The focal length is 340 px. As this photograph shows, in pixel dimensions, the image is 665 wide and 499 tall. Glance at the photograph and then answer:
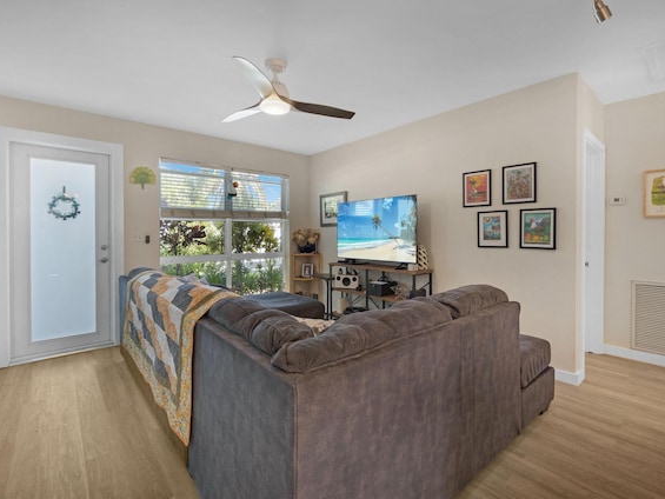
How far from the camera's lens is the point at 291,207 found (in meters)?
5.08

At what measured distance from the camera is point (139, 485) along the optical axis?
63.3 inches

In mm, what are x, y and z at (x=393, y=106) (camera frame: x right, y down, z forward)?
(599, -1405, 3349)

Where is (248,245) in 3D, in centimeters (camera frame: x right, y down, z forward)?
(-116, -6, 469)

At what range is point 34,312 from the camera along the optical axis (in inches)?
126

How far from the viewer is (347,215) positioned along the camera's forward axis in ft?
14.1

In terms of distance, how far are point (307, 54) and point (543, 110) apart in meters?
1.99

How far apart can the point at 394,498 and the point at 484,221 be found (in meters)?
2.61

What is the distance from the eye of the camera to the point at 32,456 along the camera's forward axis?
5.94ft

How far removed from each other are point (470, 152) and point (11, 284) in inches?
176

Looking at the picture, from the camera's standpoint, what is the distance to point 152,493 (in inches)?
61.3

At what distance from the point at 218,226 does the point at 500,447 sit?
3772mm

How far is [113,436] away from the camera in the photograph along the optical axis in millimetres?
1992

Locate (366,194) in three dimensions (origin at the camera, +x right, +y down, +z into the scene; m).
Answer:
(0.44, -0.71, 4.41)

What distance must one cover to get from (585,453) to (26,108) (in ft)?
16.3

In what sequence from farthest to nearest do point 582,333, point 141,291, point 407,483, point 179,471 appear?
point 582,333
point 141,291
point 179,471
point 407,483

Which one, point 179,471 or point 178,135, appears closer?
point 179,471

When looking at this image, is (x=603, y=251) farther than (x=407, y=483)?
Yes

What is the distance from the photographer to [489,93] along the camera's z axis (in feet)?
10.1

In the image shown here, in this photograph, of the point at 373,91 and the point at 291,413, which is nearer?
the point at 291,413

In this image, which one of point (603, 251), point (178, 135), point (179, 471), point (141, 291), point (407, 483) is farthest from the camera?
point (178, 135)

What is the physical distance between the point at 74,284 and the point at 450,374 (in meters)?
3.68

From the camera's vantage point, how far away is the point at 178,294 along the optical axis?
1832mm
